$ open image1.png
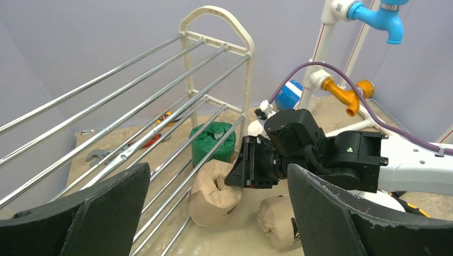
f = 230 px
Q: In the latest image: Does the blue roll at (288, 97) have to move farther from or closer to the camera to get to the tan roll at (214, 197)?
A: Closer.
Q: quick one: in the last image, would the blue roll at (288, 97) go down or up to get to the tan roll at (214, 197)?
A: Down.
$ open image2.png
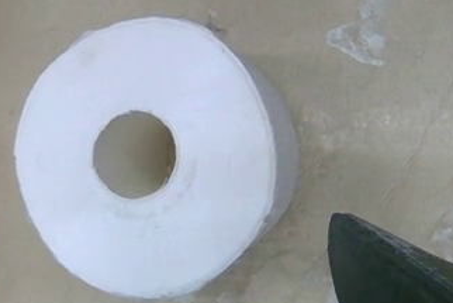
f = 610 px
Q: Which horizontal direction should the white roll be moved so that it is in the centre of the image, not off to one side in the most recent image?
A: Right.
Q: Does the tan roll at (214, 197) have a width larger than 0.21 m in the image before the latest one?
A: No.
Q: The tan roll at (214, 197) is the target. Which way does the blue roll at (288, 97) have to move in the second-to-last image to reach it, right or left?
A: Left.
